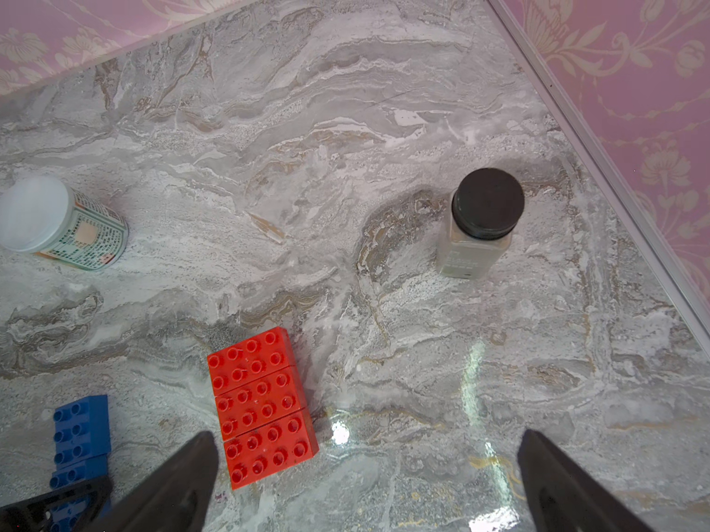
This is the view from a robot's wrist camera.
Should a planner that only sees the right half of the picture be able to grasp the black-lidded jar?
yes
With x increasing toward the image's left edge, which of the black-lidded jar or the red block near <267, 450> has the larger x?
the red block
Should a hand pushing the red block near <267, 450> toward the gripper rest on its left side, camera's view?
yes
